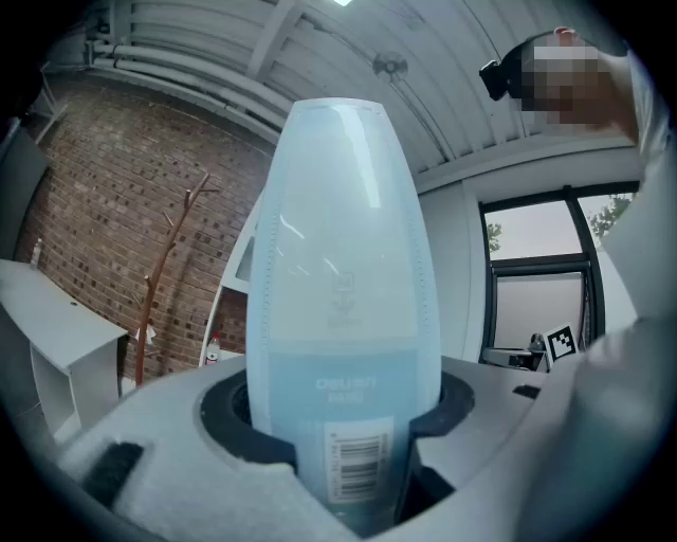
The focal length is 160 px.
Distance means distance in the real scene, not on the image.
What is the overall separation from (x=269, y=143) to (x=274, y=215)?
5.697 ft

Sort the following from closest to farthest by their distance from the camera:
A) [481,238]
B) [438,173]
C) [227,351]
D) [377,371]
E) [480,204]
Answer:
1. [377,371]
2. [227,351]
3. [481,238]
4. [480,204]
5. [438,173]

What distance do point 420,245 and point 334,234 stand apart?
0.044 meters

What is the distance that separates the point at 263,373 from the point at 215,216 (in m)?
1.303

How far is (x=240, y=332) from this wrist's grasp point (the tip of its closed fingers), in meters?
1.202

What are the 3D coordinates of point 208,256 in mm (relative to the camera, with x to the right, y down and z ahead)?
(-890, -92, 912)

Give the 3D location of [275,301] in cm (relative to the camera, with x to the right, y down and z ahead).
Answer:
(-2.8, 1.4, 6.6)

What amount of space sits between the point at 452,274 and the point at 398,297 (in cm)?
136.7

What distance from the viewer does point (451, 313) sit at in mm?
1021

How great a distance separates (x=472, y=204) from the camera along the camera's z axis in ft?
3.682

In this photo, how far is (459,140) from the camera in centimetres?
105.2

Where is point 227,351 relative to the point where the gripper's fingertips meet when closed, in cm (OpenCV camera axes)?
(-76.1, 50.2, 77.3)

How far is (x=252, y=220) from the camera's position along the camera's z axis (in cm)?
81.2

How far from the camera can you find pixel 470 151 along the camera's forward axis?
3.636 feet

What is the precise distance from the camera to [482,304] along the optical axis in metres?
0.868

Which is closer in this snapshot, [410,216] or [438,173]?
[410,216]

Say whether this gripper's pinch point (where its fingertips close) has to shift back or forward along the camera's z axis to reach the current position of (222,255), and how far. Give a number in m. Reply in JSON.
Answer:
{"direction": "forward", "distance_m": 0.860}

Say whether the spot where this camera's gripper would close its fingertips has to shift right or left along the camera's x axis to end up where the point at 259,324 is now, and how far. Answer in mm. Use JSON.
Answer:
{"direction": "left", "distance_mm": 43}

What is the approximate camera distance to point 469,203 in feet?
3.769

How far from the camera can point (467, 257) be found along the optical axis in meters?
1.062

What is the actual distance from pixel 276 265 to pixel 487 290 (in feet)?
4.633

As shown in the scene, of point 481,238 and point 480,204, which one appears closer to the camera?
point 481,238

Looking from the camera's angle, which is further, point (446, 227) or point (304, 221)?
point (446, 227)

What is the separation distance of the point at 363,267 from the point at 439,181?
73.65 inches

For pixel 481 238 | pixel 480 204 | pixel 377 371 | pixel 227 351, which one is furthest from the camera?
pixel 480 204

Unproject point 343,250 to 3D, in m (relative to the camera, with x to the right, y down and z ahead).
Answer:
(0.002, -0.009, 0.073)

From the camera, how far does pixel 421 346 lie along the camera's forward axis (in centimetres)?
6.4
